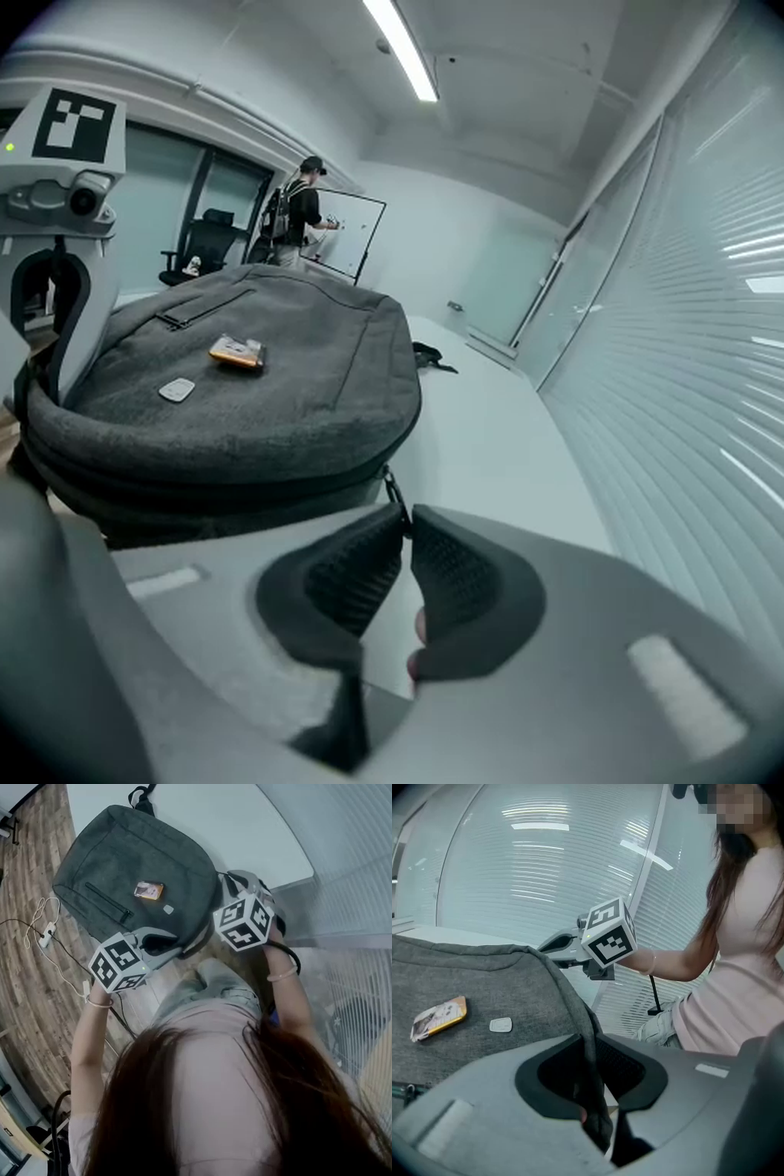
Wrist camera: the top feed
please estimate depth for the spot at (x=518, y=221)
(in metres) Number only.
2.15

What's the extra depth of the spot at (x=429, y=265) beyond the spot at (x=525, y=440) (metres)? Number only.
2.37

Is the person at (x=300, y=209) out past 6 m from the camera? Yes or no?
No

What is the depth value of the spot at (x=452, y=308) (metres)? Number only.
2.78

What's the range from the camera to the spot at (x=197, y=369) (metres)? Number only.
0.15

